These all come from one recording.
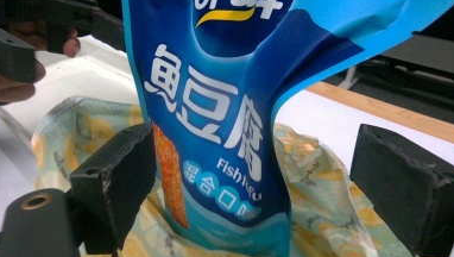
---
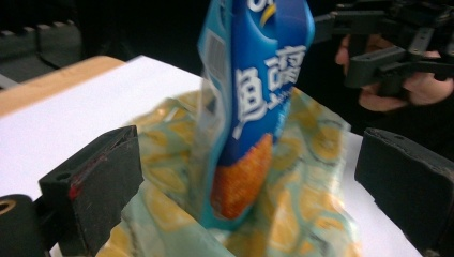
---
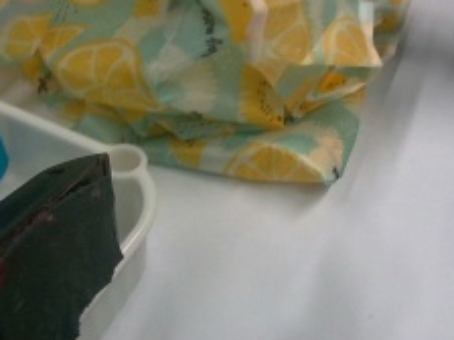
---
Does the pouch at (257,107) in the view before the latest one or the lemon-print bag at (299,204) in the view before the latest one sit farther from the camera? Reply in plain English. The lemon-print bag lies farther out.
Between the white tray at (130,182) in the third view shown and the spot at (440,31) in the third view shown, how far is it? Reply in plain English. ~11.5 inches
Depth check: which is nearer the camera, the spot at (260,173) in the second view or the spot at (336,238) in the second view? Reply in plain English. It's the spot at (336,238) in the second view.
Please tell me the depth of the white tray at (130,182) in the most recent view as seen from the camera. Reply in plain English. It's roughly 6.2 inches from the lens.
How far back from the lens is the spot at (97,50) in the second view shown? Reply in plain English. The camera is 50.6 inches from the spot at (97,50) in the second view shown.
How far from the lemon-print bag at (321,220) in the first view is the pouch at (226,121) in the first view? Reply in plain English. ~4.1 inches
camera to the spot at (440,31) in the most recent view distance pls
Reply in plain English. 13.0 inches, roughly.
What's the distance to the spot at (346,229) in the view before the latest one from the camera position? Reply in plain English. I'd say 6.5 inches.
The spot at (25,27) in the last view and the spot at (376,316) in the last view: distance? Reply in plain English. They're about 7.0 inches apart.
